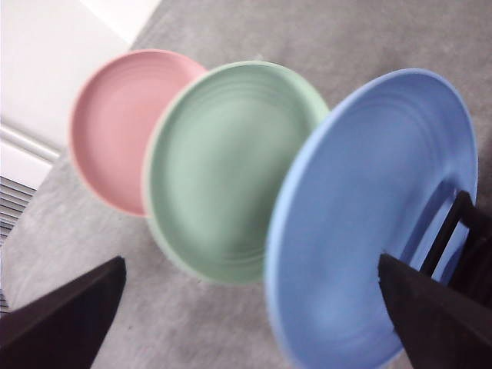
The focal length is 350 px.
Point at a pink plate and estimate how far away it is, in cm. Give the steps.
Location: (123, 126)
Opposite edges: (95, 192), (156, 49)
Size in pixels = √((156 - 95)² + (192 - 49)²) = 155 px
Actual size ≈ 18.0 cm
Distance from the camera = focal length × actual size / size in pixels = 350 × 18.0 / 155 = 40.6 cm
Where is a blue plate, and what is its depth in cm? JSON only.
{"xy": [377, 216], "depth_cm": 23.8}
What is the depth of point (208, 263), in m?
0.31
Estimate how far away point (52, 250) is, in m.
0.65
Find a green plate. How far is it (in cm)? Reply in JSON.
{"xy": [231, 168], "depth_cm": 31.8}
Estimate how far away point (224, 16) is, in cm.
64.8
